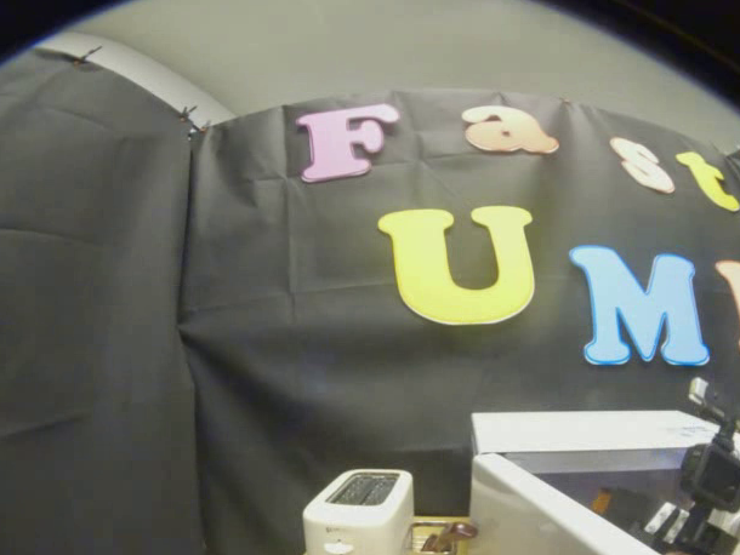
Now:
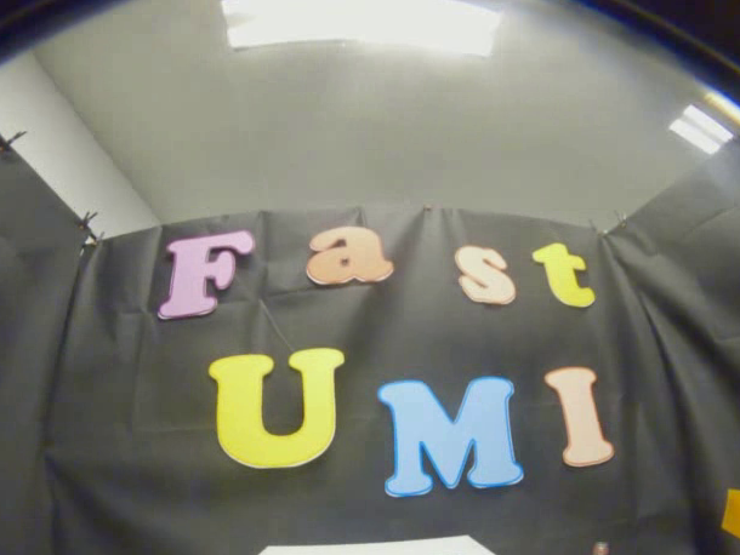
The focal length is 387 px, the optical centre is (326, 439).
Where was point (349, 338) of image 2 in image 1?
[529, 201]
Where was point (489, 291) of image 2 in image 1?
[651, 178]
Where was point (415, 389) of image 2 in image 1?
[605, 255]
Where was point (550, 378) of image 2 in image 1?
[720, 267]
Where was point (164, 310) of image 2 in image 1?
[309, 174]
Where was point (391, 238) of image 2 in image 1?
[544, 119]
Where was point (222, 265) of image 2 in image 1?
[368, 133]
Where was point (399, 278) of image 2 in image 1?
[565, 154]
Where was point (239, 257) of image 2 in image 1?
[385, 126]
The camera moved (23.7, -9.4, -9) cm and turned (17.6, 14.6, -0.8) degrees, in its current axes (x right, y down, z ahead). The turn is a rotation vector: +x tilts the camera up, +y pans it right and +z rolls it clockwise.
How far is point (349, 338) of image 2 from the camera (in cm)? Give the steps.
Same point in image 1: (529, 201)
Lens distortion: too large to triangulate
Depth ≈ 105.0 cm
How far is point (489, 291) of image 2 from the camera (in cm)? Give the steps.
Same point in image 1: (651, 178)
Lens distortion: too large to triangulate
Depth ≈ 107.4 cm
